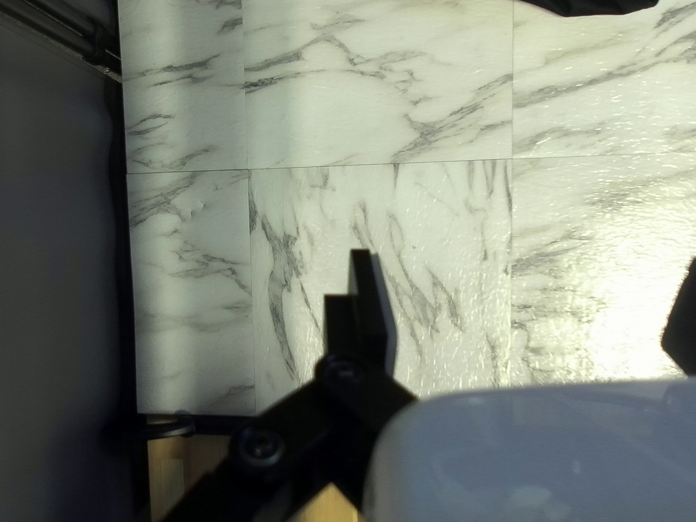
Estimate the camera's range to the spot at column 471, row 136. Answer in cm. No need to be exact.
It's about 61 centimeters away.

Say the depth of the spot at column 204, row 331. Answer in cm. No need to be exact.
It's roughly 65 centimeters from the lens.

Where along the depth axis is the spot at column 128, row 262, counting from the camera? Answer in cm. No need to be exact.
The depth is 65 centimeters.

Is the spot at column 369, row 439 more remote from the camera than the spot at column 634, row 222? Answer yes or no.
No

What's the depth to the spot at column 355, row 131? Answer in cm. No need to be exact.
It's 62 centimeters away.

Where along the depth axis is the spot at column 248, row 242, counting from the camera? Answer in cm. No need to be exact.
Roughly 64 centimeters.

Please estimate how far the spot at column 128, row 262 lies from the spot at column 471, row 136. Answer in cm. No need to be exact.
I get 45 centimeters.

